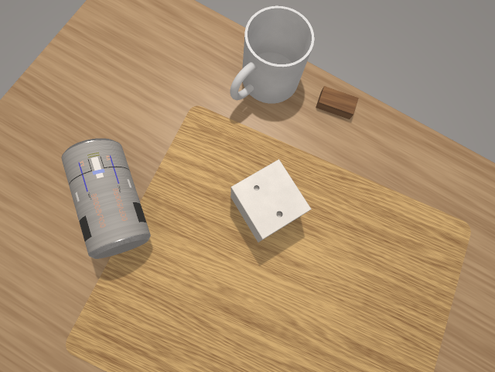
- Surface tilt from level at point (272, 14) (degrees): 90
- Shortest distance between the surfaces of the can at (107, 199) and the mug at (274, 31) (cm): 14.4
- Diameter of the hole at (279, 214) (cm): 0.7
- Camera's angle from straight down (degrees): 14
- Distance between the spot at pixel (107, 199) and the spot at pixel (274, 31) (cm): 29.1
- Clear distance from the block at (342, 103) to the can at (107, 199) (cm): 25.6
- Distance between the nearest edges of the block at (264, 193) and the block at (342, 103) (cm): 11.3
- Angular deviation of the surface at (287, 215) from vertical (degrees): 90
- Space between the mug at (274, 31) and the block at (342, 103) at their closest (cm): 3.3
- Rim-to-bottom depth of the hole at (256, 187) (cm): 0.6
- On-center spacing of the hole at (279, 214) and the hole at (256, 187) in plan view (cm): 3.8
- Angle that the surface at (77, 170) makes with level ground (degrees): 20
